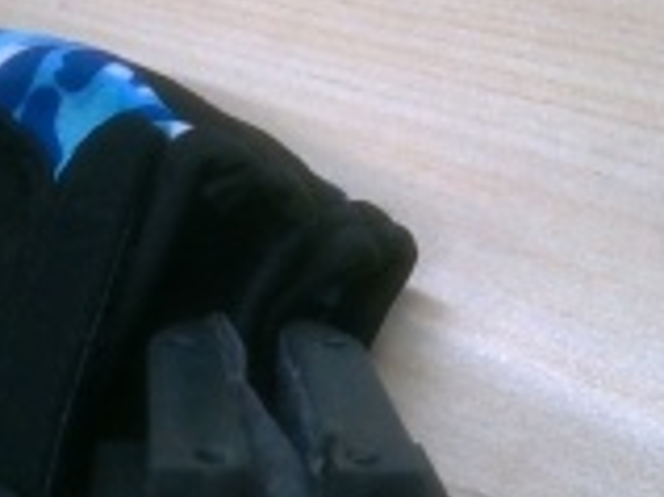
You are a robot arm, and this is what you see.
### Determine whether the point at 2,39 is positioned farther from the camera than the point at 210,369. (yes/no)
Yes

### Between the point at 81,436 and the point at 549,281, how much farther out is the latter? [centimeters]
3.6

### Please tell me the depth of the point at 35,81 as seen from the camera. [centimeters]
10.2

